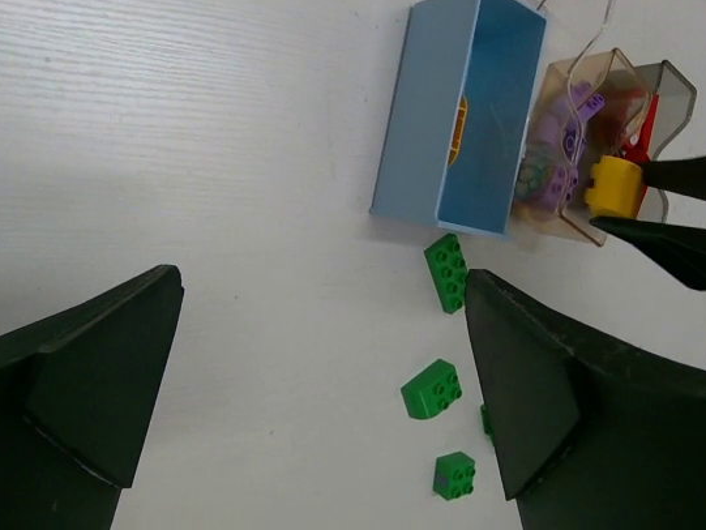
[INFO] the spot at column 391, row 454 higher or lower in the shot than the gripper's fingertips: lower
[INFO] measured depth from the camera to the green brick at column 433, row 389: 428 mm
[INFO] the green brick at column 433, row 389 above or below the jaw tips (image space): below
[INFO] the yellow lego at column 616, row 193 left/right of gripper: right
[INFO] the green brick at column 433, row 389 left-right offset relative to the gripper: right 85 mm
